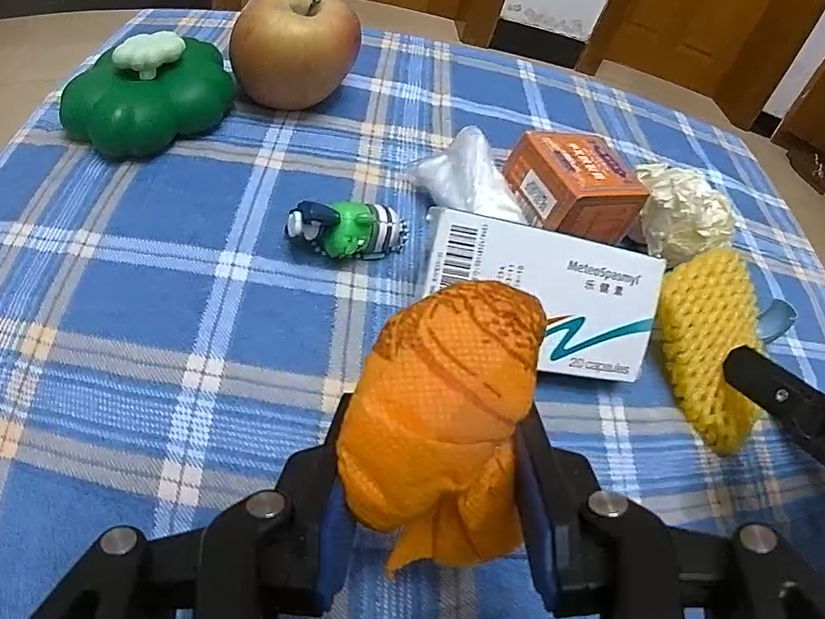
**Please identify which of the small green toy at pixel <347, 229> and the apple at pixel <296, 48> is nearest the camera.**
small green toy

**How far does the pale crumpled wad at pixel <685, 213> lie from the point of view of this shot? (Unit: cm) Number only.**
21.7

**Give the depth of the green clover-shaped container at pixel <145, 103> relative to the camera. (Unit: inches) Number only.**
7.5

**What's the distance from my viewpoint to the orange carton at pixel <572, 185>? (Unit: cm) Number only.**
19.3

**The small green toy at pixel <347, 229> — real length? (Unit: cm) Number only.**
4.7

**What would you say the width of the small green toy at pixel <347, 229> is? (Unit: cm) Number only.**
2.2

